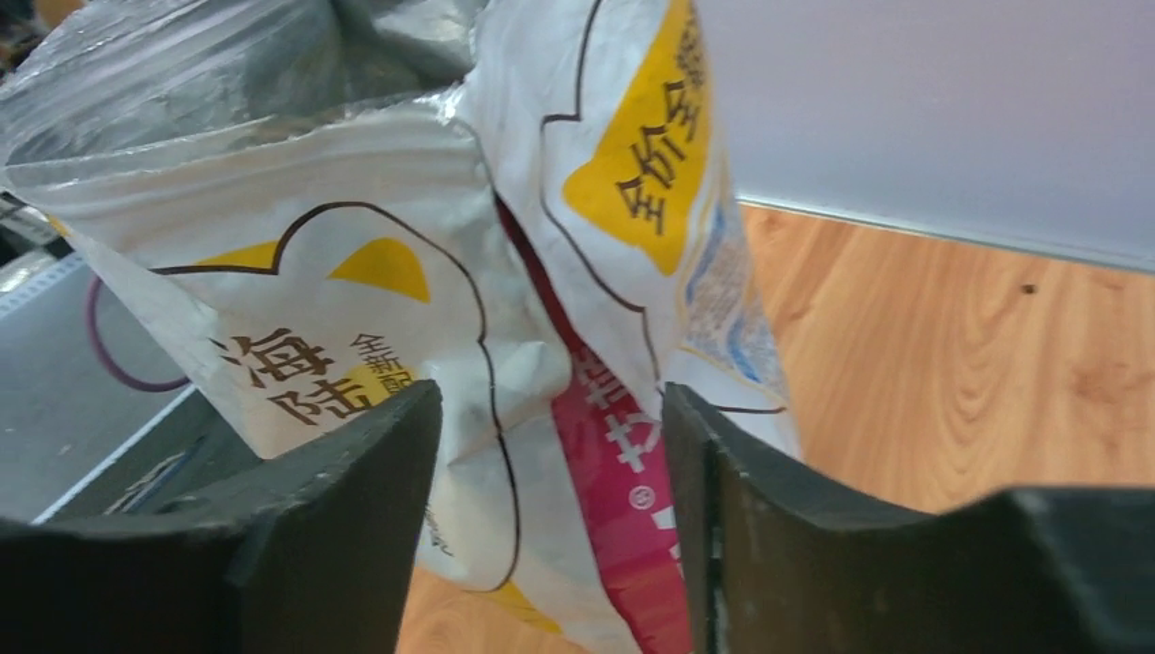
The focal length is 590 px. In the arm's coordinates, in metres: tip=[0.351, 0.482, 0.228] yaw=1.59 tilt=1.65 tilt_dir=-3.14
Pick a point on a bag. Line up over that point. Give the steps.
Bag: pixel (387, 194)
Going straight down, the gripper lands at: (622, 642)
Gap right in the image ~ -0.024 m
Gap up in the image ~ 0.009 m
Image right, in the arm's axes = (cos(yaw), sin(yaw)) = (cos(1.59), sin(1.59)) = (-0.019, 1.000)
Image up, in the arm's axes = (-sin(yaw), cos(yaw)) = (-1.000, -0.019)
Move = gap right * image right + gap up * image up = -0.024 * (-0.019, 1.000) + 0.009 * (-1.000, -0.019) = (-0.009, -0.024) m
Goal = tip + move = (0.351, 0.482) + (-0.009, -0.024) = (0.342, 0.458) m
Length of the move = sqrt((-0.009)**2 + (-0.024)**2) = 0.026 m
Already lined up (within 0.02 m)? 0.026 >= 0.02, so no
